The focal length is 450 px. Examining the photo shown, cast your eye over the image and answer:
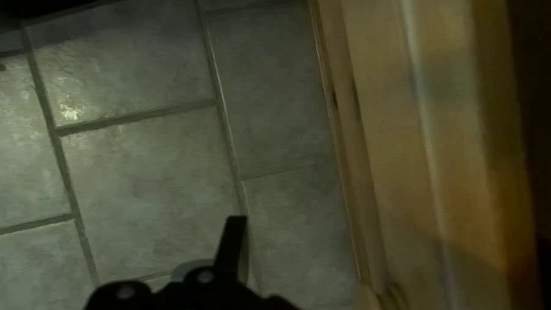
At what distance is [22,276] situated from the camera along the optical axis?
89.3cm

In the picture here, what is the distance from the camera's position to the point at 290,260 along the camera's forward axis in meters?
0.934

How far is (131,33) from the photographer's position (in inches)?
33.61

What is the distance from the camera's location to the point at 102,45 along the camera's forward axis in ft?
2.798

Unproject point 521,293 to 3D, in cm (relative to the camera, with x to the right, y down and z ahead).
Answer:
(7.1, 4.0, 12.7)

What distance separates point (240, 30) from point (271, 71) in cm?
9.5

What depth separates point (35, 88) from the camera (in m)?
0.853

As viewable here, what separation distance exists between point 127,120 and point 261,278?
416 mm

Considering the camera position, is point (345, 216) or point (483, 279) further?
point (345, 216)

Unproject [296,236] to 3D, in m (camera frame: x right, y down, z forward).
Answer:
(0.043, 0.170, 0.928)

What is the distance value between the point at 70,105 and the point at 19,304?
41.2cm

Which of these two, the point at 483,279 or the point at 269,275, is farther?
the point at 269,275

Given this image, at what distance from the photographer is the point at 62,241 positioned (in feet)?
2.925

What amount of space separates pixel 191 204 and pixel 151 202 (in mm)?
78

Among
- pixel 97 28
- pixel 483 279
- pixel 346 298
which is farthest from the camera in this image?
pixel 346 298

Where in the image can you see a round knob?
[373, 307]

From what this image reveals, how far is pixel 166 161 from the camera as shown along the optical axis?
0.889m

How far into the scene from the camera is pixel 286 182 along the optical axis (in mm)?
910
